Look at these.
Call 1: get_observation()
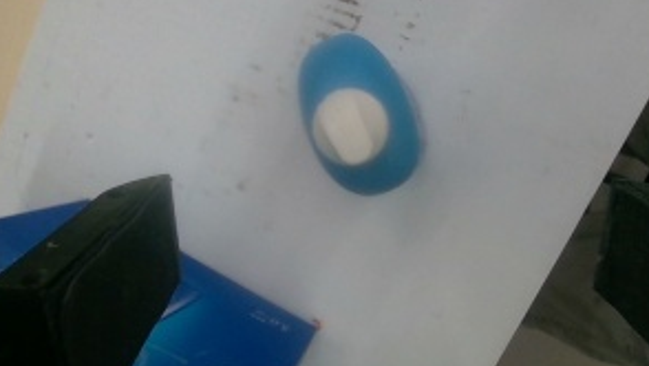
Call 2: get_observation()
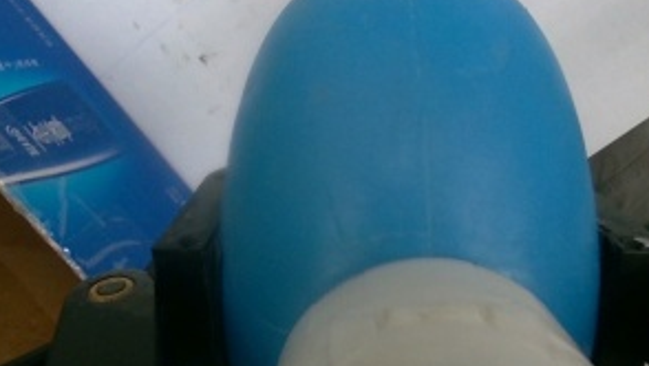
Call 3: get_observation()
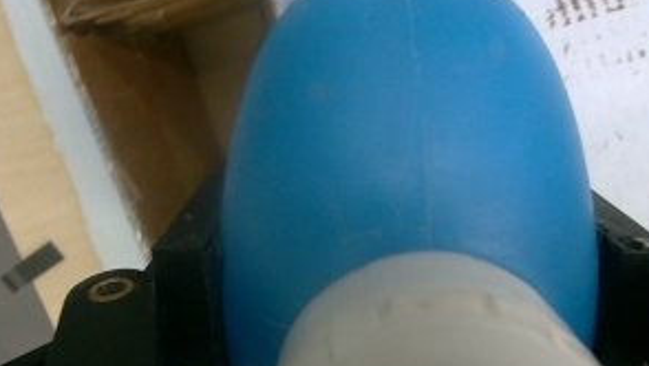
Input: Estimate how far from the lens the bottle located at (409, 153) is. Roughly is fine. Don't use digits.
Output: Seven centimetres
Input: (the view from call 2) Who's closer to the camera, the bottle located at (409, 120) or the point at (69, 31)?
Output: The bottle located at (409, 120)
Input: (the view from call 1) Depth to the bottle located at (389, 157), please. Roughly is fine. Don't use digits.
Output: Twenty-one centimetres
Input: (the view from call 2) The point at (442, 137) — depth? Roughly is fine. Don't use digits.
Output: Seven centimetres
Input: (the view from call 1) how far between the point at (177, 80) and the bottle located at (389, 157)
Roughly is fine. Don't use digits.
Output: Twenty-seven centimetres
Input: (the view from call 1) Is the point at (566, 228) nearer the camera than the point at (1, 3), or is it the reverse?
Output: The point at (566, 228)
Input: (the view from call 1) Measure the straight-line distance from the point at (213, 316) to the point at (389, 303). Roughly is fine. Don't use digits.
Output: Fourteen centimetres
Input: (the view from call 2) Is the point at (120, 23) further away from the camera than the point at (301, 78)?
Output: Yep
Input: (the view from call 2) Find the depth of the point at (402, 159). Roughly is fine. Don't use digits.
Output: Seven centimetres
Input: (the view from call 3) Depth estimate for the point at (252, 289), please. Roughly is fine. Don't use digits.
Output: Seven centimetres
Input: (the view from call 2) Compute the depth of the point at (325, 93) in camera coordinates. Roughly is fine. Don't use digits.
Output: Seven centimetres
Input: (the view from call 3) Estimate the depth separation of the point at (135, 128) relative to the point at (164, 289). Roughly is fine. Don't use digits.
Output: Nineteen centimetres
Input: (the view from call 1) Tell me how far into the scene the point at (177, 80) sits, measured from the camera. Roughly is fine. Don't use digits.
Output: Forty-two centimetres
